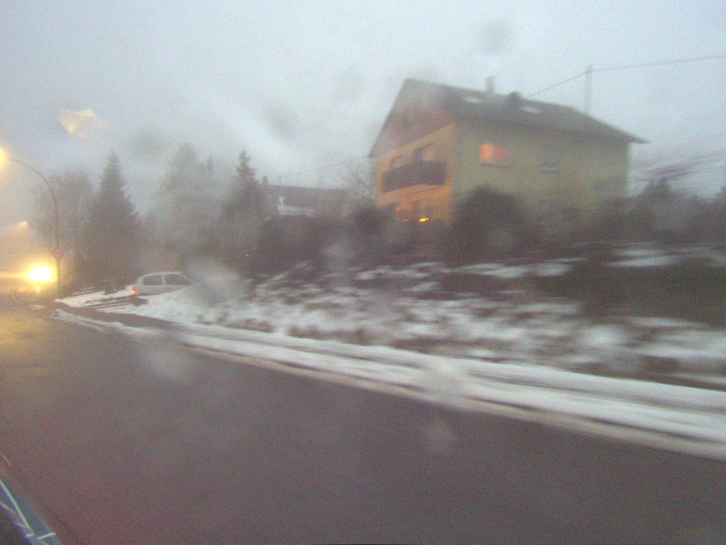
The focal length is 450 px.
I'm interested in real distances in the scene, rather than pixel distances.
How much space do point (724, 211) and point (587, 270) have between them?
1.95m

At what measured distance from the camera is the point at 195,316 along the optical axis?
13.5 metres

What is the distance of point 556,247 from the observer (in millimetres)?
7750

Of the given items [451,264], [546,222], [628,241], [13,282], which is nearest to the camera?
[13,282]

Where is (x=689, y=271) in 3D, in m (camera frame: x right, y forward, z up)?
(4.46, 6.14, 0.01)

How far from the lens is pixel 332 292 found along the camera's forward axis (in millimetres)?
10701

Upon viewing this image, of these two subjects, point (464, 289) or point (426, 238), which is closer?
point (464, 289)

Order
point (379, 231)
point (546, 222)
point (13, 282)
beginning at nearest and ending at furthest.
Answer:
point (13, 282) → point (546, 222) → point (379, 231)

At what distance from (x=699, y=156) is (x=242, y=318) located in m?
9.98

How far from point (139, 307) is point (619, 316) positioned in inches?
642

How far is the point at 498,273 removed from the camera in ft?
27.1

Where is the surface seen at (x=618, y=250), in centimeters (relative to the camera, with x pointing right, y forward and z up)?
(400, 703, 34)

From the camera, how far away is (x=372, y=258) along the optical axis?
1036cm

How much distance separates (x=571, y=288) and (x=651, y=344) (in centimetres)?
150

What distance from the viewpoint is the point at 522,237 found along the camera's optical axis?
8.45 m

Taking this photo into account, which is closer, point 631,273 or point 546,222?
point 631,273

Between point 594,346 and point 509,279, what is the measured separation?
2.00 metres

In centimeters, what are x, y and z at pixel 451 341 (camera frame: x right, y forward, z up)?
(147, 752, -112)

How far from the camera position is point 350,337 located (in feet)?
29.4

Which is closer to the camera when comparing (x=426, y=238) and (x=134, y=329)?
(x=426, y=238)

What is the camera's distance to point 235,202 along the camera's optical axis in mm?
31121

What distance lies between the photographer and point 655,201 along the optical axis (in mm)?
6902

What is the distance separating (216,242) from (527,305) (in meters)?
23.4
